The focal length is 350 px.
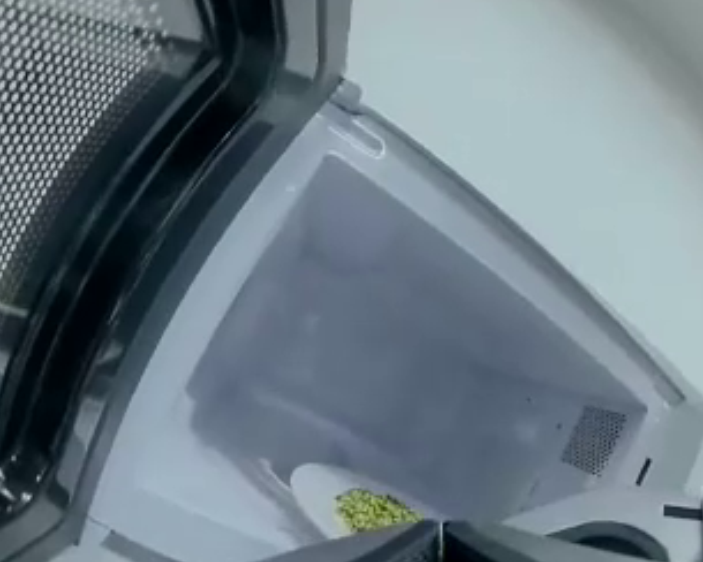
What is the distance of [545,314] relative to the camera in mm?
179

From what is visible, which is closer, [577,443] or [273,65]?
[273,65]

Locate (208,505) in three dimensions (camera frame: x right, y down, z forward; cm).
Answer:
(-7.4, 10.4, 14.5)

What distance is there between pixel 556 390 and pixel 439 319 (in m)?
0.155

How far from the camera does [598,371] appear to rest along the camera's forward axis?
19.2cm

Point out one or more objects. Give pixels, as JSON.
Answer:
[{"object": "plate", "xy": [316, 494]}]

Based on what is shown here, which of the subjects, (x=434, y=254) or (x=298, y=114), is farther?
(x=434, y=254)

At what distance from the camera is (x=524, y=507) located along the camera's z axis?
0.237 m

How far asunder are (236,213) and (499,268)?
5.09 inches

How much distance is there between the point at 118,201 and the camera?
96 millimetres

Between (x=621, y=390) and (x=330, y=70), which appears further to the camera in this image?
(x=621, y=390)

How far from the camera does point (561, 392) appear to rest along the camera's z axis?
10.93 inches

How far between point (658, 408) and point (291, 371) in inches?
14.95

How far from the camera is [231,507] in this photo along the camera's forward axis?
0.156m

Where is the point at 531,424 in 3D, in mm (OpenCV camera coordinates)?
(176, 140, 292)

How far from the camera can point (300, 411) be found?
0.404m

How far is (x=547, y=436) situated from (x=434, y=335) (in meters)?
0.190

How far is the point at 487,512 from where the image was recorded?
0.893 feet
